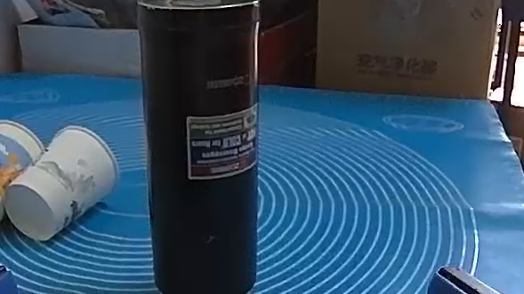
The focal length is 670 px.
**Question:** If you kept only the pixel columns with index above width / 2, would the cup still be visible?
**Answer:** no

**Question:** If the cup were pushed a little toward the right edge of the frame, would it get farther from the centre?
**Answer:** no

